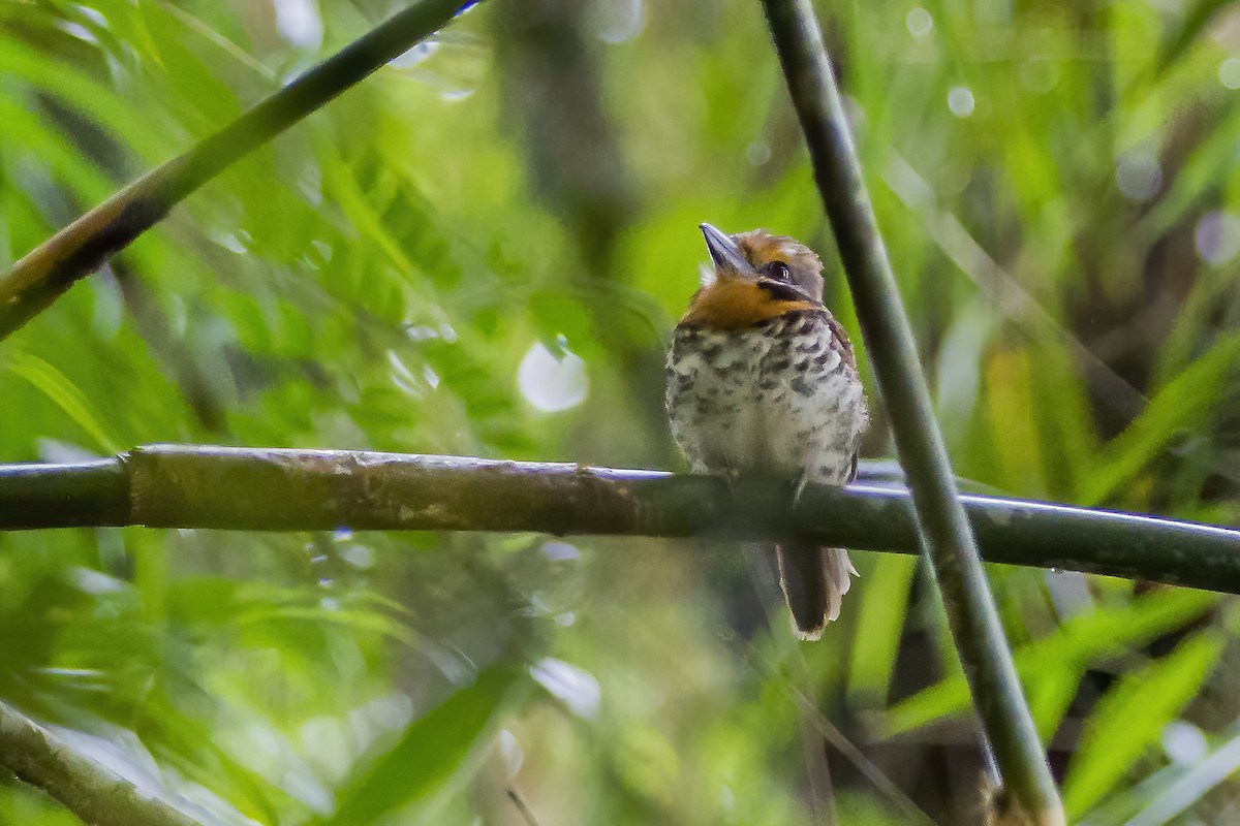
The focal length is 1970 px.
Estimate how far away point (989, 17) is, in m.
1.098
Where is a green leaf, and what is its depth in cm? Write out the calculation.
Position in the image: (1061, 654)
Edges: (882, 731), (1217, 595)
Size in pixels = sqrt((1217 - 882)^2 + (731 - 595)^2) = 362 px
Real size ≈ 17.0 cm
Depth = focal length * real size / size in pixels = 1970 * 17.0 / 362 = 92.5 cm
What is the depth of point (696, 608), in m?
1.181
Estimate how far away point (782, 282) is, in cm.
105.7
